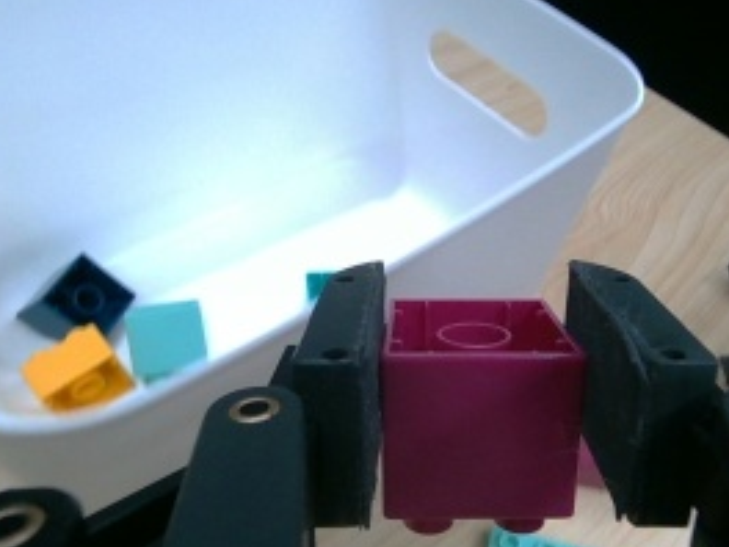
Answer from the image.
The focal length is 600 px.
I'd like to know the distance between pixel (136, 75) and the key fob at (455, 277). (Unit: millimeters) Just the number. Not in this picture.
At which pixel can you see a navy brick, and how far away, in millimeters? (75, 291), 285 millimeters
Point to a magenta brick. (481, 407)
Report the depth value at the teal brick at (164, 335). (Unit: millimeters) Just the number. 273
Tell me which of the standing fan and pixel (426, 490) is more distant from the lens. Not found.
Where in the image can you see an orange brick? (75, 368)
